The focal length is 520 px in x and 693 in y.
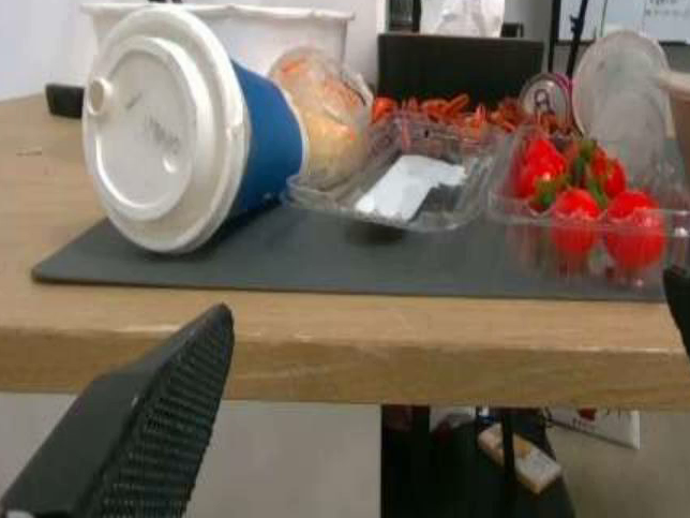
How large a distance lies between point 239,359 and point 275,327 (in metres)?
0.016

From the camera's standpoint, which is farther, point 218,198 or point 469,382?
point 218,198

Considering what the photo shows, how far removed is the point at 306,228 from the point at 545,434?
114.5 centimetres

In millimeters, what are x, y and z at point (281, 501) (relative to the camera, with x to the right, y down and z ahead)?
(-115, 340, 990)

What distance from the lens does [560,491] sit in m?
1.084

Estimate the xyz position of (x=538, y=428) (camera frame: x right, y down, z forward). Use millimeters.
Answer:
(487, 319, 1261)

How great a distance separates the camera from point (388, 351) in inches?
7.51

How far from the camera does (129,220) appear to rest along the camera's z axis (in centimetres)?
25.0

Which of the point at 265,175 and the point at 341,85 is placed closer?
the point at 265,175

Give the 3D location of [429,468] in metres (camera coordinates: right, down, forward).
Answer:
(0.191, 0.350, 1.148)

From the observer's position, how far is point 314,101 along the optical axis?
1.110 ft

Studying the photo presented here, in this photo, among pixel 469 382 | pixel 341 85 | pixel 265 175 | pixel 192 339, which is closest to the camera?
pixel 192 339

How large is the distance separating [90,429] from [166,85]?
0.572 feet

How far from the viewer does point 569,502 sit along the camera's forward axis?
1057mm

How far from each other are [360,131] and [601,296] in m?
0.188

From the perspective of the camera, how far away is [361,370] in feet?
0.634

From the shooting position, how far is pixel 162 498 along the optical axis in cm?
9.0

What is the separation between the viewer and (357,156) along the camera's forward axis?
0.354 m

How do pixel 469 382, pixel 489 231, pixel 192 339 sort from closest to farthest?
pixel 192 339
pixel 469 382
pixel 489 231

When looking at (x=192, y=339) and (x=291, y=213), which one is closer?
(x=192, y=339)

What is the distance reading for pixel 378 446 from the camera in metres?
0.950

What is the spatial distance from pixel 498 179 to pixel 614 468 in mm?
1239

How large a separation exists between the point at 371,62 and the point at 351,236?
516 mm
